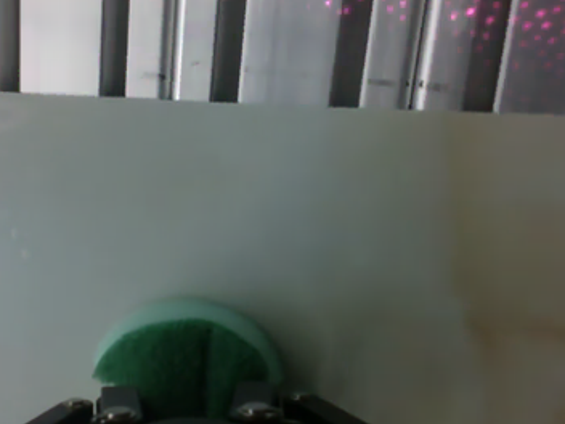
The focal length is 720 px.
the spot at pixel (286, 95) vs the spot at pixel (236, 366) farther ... the spot at pixel (286, 95)
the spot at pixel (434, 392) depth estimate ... 0.261 metres
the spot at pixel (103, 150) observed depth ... 0.252 metres
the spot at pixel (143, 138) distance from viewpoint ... 0.249 metres
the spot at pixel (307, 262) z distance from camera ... 0.254 metres
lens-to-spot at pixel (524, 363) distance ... 0.255 metres
